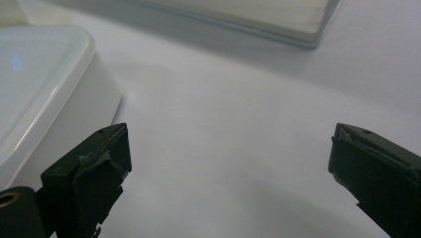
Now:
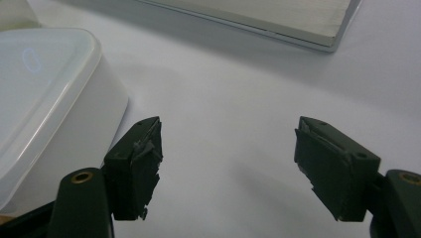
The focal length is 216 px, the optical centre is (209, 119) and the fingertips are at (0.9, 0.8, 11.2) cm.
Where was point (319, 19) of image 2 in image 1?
[301, 17]
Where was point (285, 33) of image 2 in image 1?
[270, 30]
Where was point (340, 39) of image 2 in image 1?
[321, 35]
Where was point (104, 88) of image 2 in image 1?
[98, 84]
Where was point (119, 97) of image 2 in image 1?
[112, 94]
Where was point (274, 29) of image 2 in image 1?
[260, 26]
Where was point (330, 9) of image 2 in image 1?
[311, 8]
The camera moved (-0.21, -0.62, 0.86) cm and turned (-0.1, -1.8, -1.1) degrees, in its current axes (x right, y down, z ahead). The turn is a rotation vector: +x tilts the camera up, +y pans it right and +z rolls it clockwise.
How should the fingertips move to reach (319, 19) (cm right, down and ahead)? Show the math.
Same point in image 1: (301, 17)
Lens distortion: small
Without the rotation = (301, 17) rotated by (0.1, 1.8, 1.1) degrees = (311, 17)
Disparity in x = 311 - 319 = -8 px, too small to triangulate
Depth ≈ 19.1 cm
Right of the camera ≈ 9.8 cm
Down from the camera ≈ -9.0 cm
From the fingertips = (right, down, depth) - fingertips = (9.8, -9.0, 19.1) - (0.9, 0.8, 11.2) = (8.9, -9.8, 7.9) cm
Between the fingers? no
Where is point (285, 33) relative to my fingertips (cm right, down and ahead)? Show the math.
Same point in image 1: (270, 30)
Lens distortion: small
Without the rotation = (270, 30) rotated by (0.1, 1.8, 1.1) degrees = (279, 30)
Disparity in x = 279 - 285 = -6 px, too small to triangulate
Depth ≈ 19.7 cm
Right of the camera = (x - centre x) * depth / focal length = (285 - 209) * 19.7 / 216 = 6.9 cm
Down from the camera = (y - centre y) * depth / focal length = (33 - 119) * 19.7 / 216 = -7.8 cm
From the fingertips = (right, down, depth) - fingertips = (6.9, -7.8, 19.7) - (0.9, 0.8, 11.2) = (6.0, -8.6, 8.5) cm
Between the fingers? no
